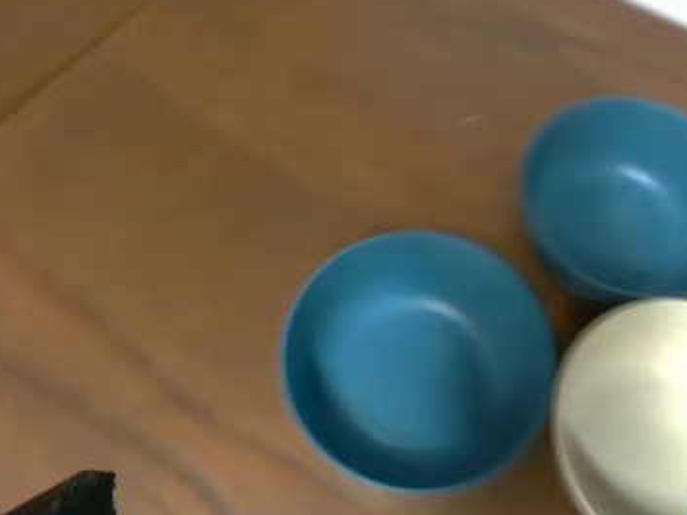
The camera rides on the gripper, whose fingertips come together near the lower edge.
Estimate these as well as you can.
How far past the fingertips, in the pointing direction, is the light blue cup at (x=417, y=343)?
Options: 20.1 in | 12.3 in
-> 12.3 in
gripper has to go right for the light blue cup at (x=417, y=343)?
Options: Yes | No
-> Yes
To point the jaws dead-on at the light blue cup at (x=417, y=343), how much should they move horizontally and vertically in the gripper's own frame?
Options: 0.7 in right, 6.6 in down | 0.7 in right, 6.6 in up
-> 0.7 in right, 6.6 in down
